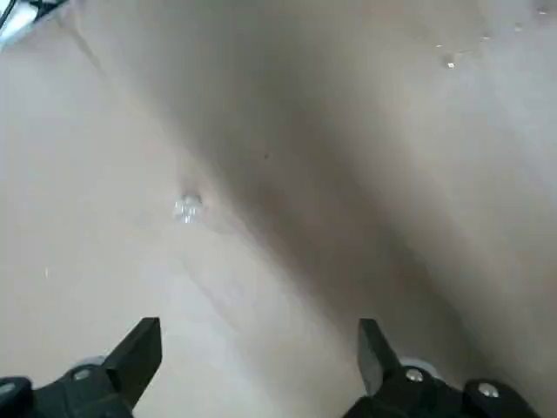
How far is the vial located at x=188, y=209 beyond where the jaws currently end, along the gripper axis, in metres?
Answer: 0.311 m
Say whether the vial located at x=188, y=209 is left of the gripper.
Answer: yes
